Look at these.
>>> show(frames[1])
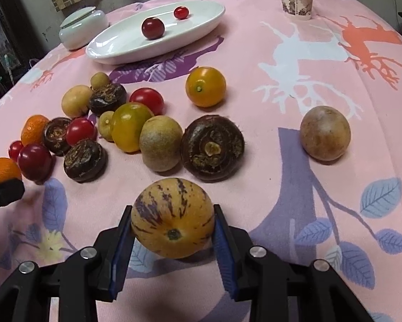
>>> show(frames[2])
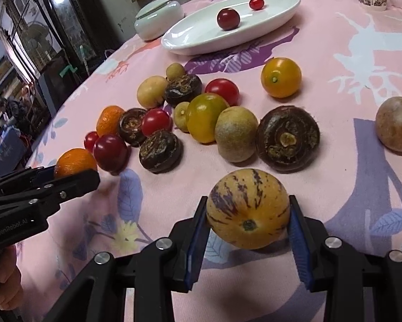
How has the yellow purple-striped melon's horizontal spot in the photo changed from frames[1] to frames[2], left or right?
Right

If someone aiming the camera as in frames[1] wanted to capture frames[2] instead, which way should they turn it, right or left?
Left

